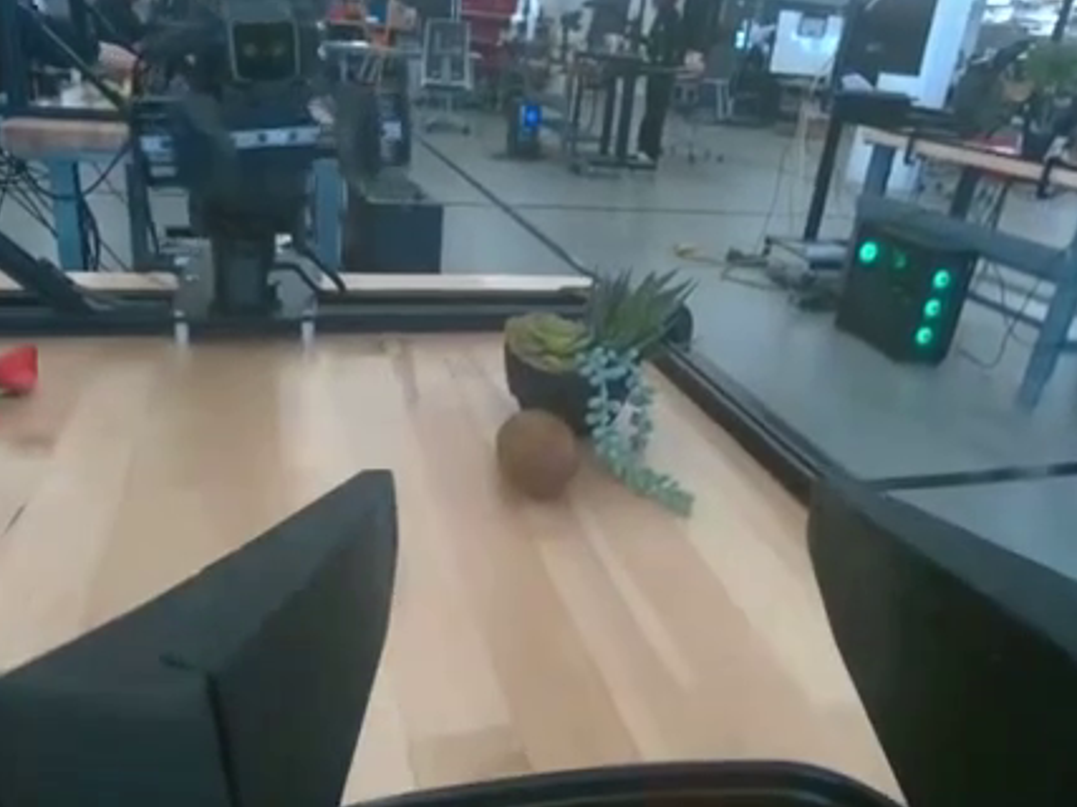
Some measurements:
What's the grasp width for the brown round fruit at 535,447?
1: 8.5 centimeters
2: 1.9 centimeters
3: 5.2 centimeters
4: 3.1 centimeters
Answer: 3
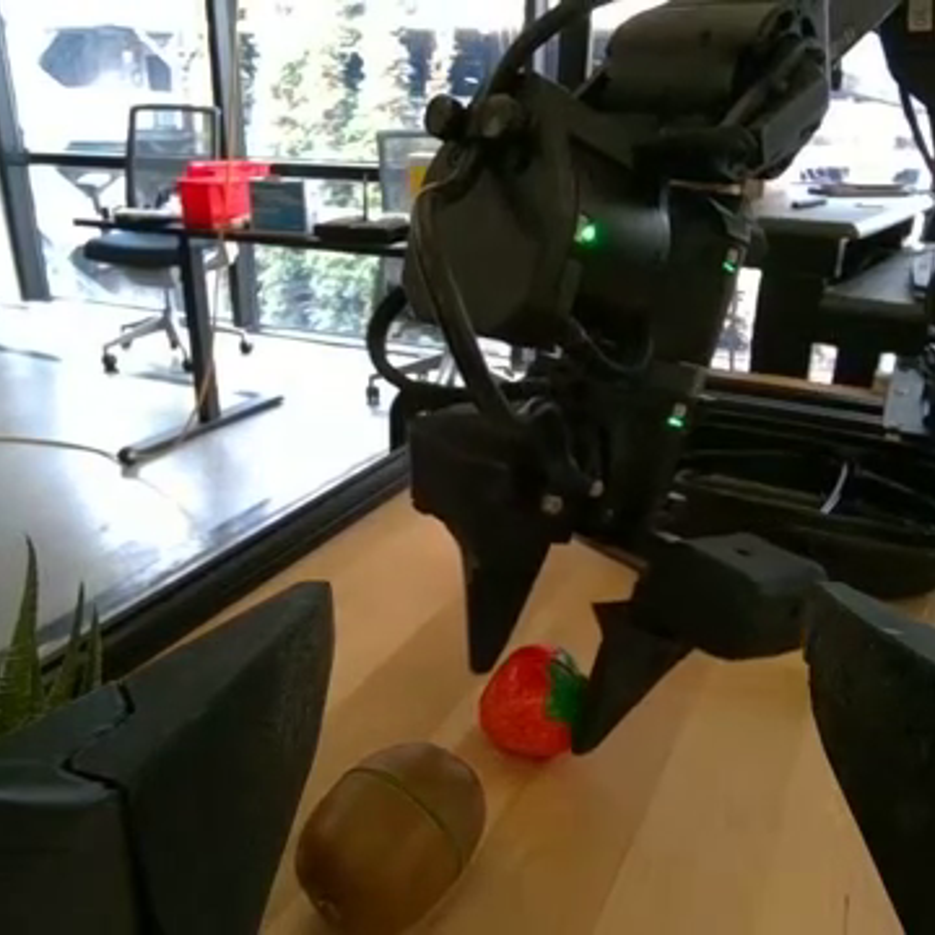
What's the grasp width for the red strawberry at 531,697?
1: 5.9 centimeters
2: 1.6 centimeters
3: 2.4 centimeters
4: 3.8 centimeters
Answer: 4
